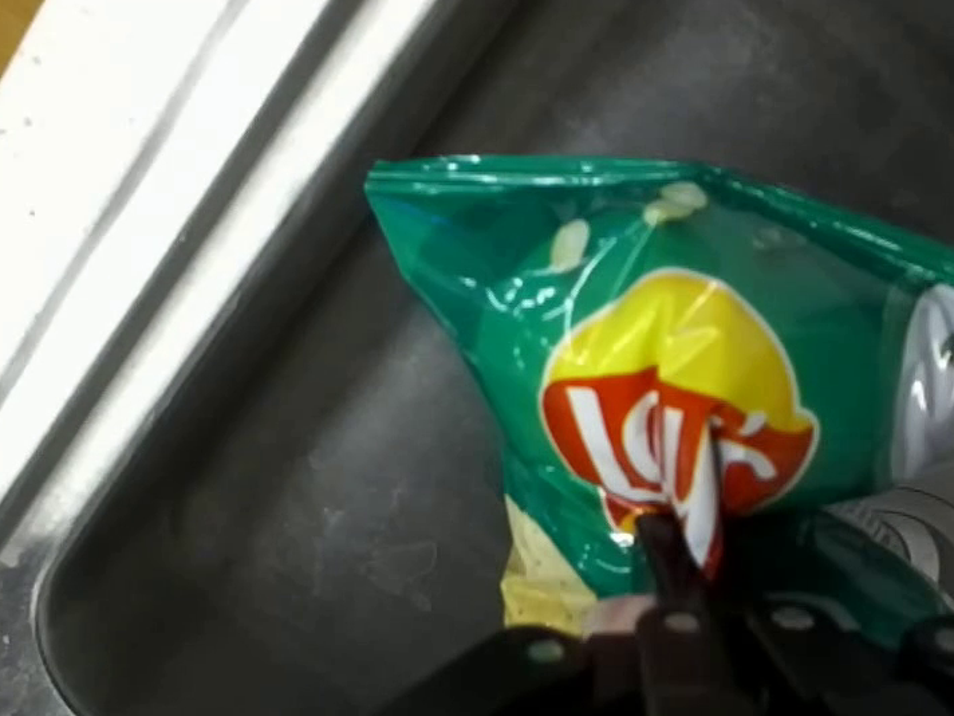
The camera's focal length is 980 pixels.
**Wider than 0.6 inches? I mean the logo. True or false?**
true

